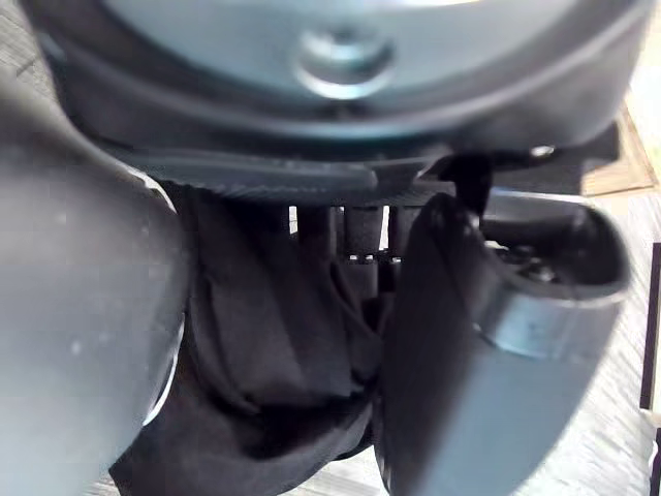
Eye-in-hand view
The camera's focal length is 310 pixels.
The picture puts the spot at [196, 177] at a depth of 6.1 cm.
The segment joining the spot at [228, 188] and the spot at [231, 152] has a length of 1.6 cm.
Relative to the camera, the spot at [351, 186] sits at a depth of 6.1 cm.
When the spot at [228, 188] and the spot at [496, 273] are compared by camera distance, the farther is the spot at [228, 188].
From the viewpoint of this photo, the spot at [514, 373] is 4.4 cm away.
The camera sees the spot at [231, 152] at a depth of 5.2 cm.
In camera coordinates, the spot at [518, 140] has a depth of 4.5 cm.
